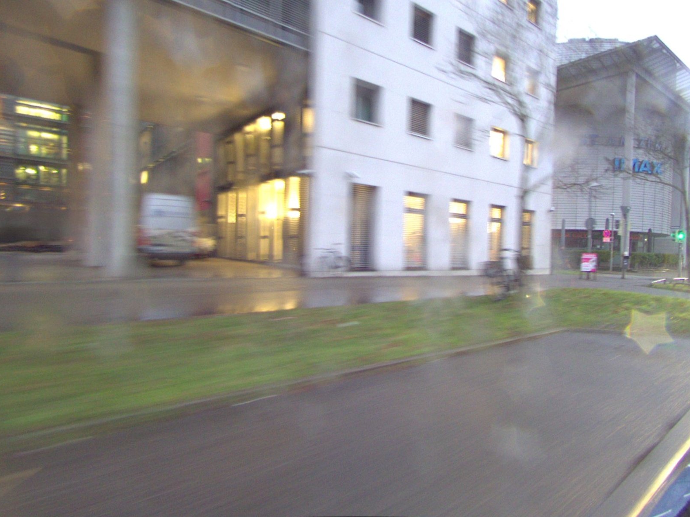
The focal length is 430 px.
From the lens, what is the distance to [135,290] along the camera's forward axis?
29.3 ft

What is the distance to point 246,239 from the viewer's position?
22.0 meters

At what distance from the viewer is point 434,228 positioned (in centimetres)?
1705

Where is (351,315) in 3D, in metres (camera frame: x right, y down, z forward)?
(0.11, 0.88, 6.89)

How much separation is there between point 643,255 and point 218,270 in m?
36.6

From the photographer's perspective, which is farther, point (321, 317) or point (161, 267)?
point (161, 267)

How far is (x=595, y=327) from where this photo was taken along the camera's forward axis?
792 cm

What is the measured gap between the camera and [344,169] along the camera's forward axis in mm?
14332

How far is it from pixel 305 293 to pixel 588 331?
5562 millimetres

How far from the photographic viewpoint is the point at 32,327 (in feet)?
17.3

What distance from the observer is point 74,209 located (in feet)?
67.2

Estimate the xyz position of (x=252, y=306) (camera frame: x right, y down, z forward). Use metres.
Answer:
(-1.58, 0.80, 7.37)

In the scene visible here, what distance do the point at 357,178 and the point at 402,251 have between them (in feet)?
10.7

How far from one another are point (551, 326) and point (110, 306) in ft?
24.3

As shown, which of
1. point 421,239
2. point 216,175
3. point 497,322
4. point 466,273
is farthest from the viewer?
point 216,175

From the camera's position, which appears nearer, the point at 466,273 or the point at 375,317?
the point at 375,317

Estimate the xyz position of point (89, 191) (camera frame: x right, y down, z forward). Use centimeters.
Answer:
(-860, -218, 1470)

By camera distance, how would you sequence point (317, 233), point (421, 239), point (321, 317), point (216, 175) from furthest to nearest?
point (216, 175) → point (421, 239) → point (317, 233) → point (321, 317)

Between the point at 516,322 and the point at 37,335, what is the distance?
693 centimetres

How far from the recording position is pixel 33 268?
42.1ft

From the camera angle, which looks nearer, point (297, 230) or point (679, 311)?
point (679, 311)

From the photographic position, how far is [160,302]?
24.5 feet

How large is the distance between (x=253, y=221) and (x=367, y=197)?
7.25 metres
